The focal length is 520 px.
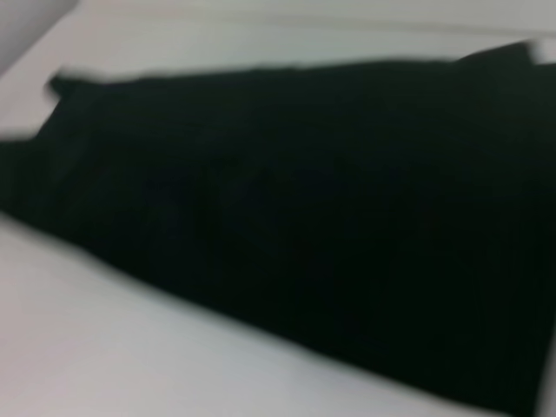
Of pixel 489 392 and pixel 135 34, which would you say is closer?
pixel 489 392

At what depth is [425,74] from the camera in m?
0.384

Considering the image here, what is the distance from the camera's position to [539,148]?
30.8cm

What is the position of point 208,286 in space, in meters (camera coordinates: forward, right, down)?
(0.349, -0.050, 0.051)

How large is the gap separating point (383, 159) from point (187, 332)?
0.171 meters

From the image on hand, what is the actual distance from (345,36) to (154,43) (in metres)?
0.249

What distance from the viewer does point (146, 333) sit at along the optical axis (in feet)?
1.151

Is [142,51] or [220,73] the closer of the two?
[220,73]

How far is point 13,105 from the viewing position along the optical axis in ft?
2.174

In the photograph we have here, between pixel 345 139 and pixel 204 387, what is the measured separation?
19.0 cm

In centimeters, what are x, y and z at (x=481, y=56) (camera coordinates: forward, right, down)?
(37.2, 13.9, -10.8)

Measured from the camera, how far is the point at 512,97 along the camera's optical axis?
1.111 ft

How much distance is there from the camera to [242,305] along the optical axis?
13.00 inches

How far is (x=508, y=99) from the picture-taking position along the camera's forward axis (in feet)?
1.112

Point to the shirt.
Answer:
(304, 218)

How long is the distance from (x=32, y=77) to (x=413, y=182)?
564 millimetres

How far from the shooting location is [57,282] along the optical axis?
1.374 ft

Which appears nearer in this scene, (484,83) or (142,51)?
(484,83)
